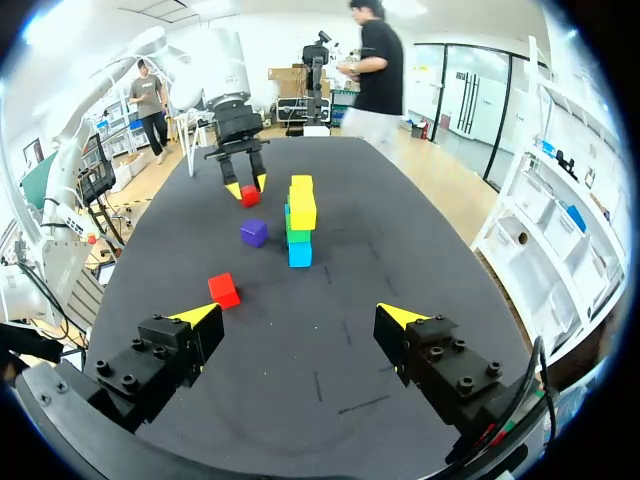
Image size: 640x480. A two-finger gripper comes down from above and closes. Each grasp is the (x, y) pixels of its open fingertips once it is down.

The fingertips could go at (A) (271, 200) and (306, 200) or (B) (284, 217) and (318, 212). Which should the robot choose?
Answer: B

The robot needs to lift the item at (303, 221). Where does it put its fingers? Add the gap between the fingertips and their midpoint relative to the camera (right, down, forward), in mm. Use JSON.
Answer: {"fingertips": [[282, 212], [319, 212]], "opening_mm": 51, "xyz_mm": [-7, -30, 295]}

